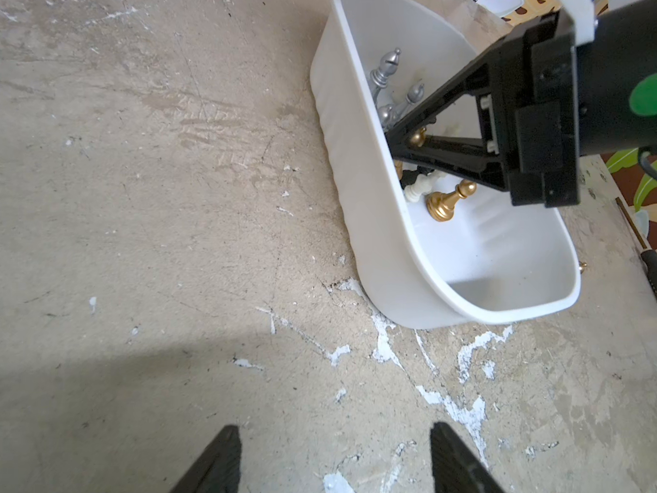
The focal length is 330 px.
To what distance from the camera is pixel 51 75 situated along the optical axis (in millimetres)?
173

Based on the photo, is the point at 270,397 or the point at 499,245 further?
the point at 499,245

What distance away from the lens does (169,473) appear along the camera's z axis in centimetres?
12.9

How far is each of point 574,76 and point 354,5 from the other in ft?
0.608

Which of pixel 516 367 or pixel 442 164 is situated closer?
pixel 442 164

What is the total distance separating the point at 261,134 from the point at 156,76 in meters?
0.067

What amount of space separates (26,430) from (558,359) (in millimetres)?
355

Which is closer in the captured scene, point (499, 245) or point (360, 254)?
point (360, 254)

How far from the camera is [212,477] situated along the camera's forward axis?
0.239 feet

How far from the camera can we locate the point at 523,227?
257 millimetres

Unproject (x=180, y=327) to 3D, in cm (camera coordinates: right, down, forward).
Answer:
(-6.8, 3.6, 15.2)

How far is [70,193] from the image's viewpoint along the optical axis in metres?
0.155

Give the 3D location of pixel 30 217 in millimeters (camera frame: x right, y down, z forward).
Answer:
(-126, -11, 143)

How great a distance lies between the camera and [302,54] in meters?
0.282

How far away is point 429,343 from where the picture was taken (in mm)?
218

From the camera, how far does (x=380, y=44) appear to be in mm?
285

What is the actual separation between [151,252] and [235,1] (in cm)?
21.4

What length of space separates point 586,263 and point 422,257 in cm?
36.0

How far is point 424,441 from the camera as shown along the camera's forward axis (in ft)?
0.610

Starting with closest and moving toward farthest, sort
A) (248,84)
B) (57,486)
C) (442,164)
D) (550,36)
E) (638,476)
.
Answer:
(57,486), (550,36), (442,164), (248,84), (638,476)

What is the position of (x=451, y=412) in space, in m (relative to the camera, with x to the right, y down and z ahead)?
(0.079, 0.100, 0.203)

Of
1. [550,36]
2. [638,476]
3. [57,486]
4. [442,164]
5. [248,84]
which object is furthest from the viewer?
[638,476]

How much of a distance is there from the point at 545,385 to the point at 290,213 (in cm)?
24.4
